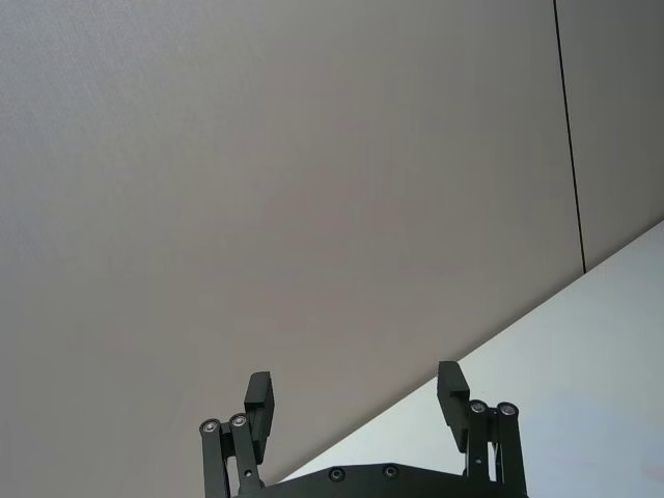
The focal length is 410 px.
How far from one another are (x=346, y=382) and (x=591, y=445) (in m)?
0.196

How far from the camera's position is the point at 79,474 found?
27.6 centimetres

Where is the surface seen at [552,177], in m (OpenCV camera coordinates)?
(0.256, -0.084, 0.469)

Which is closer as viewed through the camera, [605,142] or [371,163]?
[371,163]

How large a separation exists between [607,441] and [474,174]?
24.7 cm

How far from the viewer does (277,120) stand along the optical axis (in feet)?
0.949

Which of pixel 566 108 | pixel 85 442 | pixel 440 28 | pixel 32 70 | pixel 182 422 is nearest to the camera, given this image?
pixel 32 70

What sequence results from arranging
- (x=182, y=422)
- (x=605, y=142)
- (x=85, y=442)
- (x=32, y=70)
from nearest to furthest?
(x=32, y=70) < (x=85, y=442) < (x=182, y=422) < (x=605, y=142)

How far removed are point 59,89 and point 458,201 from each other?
327 mm

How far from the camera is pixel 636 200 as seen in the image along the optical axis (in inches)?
22.55

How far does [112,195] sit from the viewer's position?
0.248m

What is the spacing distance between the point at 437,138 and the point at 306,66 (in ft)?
0.457

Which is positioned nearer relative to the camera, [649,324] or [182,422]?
[182,422]

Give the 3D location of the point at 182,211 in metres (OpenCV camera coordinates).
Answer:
(-0.099, -0.026, 0.270)

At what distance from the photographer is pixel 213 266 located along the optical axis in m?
0.289

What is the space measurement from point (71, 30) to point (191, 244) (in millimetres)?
138

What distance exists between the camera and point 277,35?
0.276 meters

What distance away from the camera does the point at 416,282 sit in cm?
39.5

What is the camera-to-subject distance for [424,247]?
390 millimetres

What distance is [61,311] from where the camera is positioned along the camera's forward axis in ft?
0.816

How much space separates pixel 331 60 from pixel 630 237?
52.6cm

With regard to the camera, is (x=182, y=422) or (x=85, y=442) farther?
(x=182, y=422)

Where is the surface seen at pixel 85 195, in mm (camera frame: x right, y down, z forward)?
(-146, -33, 241)
